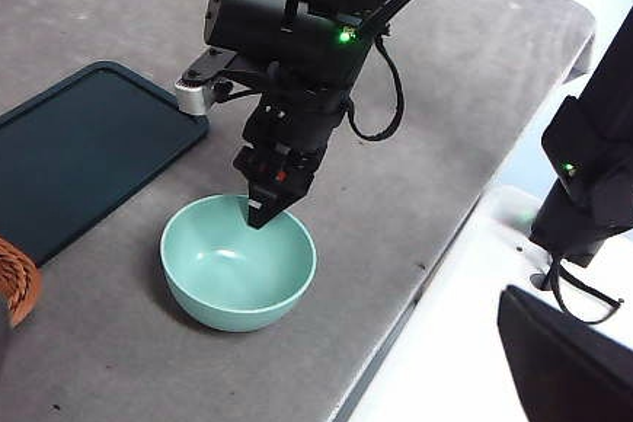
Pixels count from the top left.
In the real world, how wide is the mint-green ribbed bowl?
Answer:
12.0 centimetres
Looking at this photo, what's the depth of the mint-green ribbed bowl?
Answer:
54.6 centimetres
